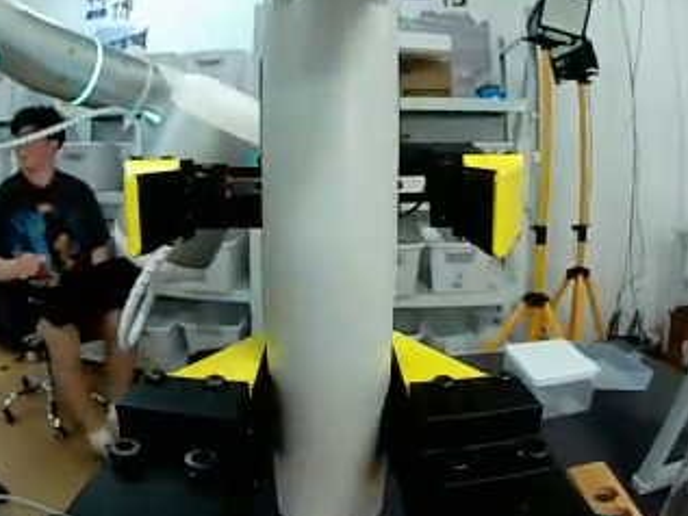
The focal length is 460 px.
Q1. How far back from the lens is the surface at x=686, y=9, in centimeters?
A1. 206.4 cm

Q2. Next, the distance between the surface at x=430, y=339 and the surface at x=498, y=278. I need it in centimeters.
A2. 43.1 cm

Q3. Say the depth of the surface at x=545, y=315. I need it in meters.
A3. 1.776 m

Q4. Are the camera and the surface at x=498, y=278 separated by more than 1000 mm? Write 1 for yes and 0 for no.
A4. 1

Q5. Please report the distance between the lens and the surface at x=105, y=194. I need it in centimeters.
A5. 192.7 cm

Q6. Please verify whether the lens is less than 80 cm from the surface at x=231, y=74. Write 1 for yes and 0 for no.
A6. 0

